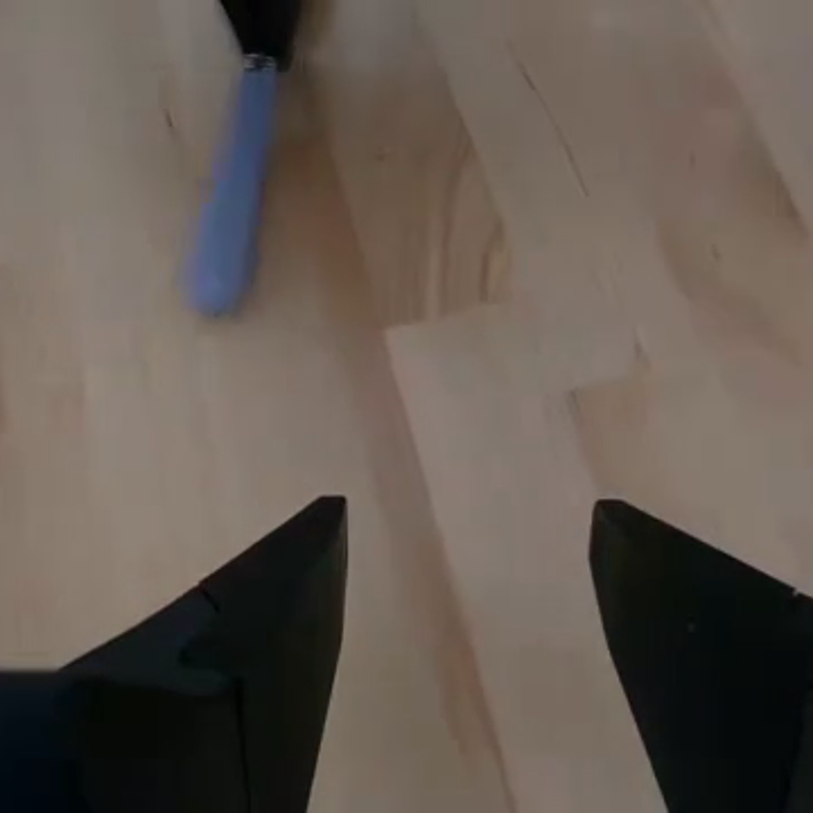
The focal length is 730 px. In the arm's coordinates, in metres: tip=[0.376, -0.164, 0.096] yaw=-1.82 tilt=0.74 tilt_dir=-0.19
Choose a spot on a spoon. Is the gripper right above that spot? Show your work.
Spoon: at (233, 206)
Where the gripper would land: (472, 618)
Gap right in the image ≈ -0.071 m
Gap up in the image ≈ 0.122 m
Image right, in the arm's axes = (cos(yaw), sin(yaw)) = (cos(-1.82), sin(-1.82)) = (-0.247, -0.969)
Image up, in the arm's axes = (-sin(yaw), cos(yaw)) = (0.969, -0.247)
Move = gap right * image right + gap up * image up = -0.071 * (-0.247, -0.969) + 0.122 * (0.969, -0.247) = (0.136, 0.039) m
New position = tip + move = (0.376, -0.164) + (0.136, 0.039) = (0.512, -0.125) m
Length of the move = sqrt(0.136^2 + 0.039^2) = 0.141 m
Lined up (within 0.02 m)? 0.141 >= 0.02, so no
